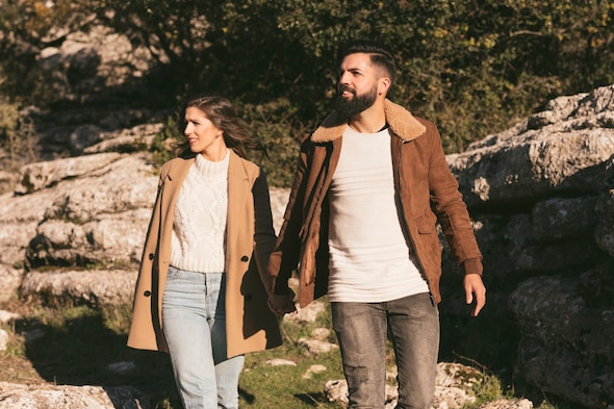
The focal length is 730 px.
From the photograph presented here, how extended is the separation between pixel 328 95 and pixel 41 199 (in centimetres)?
539

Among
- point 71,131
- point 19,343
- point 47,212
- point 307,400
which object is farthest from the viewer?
point 71,131

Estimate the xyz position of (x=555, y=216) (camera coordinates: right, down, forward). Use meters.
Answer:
(2.15, 0.11, 6.38)

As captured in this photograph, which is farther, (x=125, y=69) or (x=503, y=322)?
(x=125, y=69)

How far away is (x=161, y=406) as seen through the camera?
626cm

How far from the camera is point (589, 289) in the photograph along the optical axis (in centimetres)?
577

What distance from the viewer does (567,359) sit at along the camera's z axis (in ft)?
18.7

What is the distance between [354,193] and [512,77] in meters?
10.3

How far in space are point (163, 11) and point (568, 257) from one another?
10.9m

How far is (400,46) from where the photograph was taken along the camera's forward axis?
12.4 m

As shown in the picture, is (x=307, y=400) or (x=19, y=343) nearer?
(x=307, y=400)

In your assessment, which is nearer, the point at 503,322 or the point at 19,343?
the point at 503,322

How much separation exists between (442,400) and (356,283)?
7.88ft

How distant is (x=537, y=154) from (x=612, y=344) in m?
1.85

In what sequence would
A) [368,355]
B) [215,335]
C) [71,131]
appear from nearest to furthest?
[368,355] → [215,335] → [71,131]

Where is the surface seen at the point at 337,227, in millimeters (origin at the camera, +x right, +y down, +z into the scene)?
(172, 128, 4110)

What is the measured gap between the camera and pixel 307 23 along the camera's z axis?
12034mm

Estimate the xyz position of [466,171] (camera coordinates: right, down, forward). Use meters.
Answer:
(1.63, -0.34, 7.48)

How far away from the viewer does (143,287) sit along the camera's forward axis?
15.6 feet

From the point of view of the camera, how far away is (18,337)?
843cm

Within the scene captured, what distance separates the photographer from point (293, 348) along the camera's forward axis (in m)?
7.93

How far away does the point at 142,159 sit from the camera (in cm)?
1247

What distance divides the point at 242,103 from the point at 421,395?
10692mm
